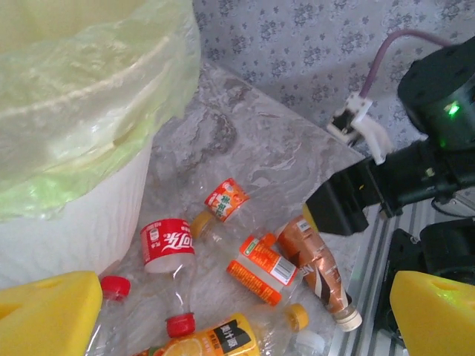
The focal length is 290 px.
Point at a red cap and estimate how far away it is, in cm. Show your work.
Pixel: (180, 325)
Endpoints: (167, 329), (194, 322)
Apparent span = √((194 - 167)² + (329 - 322)²) = 28 px
True span ≈ 2.9 cm
Distance = focal length · true span / apparent span = 290 · 2.9 / 28 = 30.0 cm
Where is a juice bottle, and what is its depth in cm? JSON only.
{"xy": [248, 259], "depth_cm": 35.9}
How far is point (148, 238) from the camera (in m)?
0.34
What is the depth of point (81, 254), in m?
0.24
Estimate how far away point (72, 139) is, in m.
0.12
